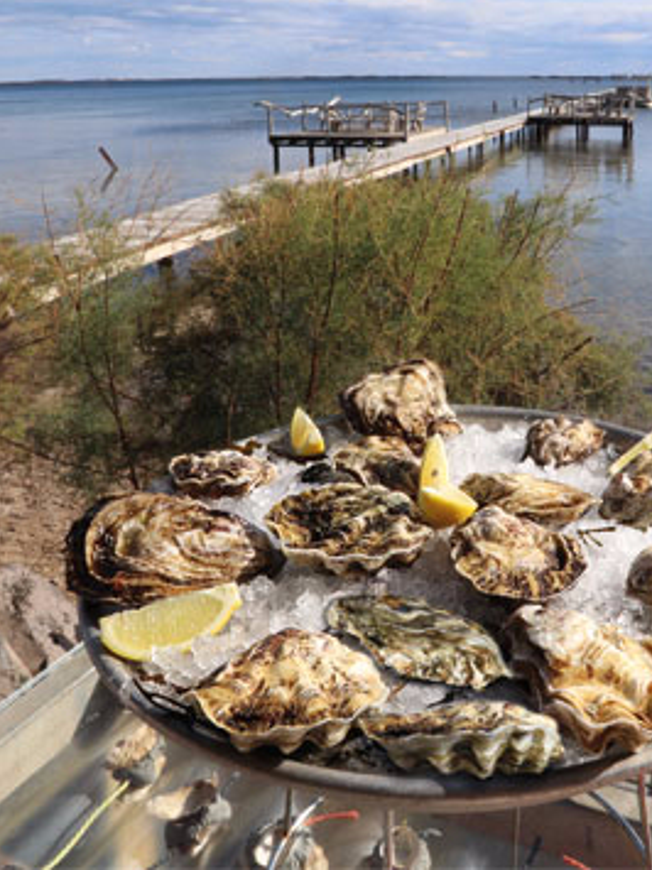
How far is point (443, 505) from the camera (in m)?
0.48
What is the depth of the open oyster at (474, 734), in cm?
30.8
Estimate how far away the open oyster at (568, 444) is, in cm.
59.8
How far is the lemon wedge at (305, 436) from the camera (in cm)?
60.2
